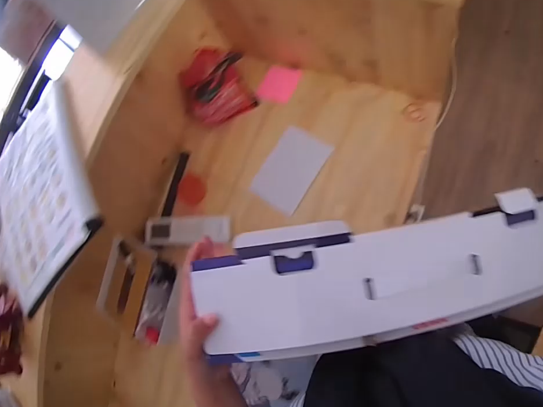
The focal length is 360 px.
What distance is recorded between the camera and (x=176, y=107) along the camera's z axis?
696 mm

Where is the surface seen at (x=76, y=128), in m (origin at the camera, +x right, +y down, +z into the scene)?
(-0.308, -0.101, 0.478)

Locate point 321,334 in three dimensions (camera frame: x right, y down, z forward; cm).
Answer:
(3.9, 11.9, 30.6)

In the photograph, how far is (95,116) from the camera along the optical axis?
47.9cm

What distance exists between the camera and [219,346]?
0.33m

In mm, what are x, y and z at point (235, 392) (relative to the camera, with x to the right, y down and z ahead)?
(-57, 216, 375)

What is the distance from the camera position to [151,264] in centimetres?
60.5

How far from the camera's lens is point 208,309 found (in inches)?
13.24

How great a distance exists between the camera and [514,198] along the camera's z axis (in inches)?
11.50

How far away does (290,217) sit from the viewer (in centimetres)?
63.7

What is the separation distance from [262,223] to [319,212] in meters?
0.11

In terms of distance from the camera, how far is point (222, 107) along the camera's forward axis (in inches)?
27.25

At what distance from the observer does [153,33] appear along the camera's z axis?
0.51 metres

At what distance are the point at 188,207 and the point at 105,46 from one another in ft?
1.15
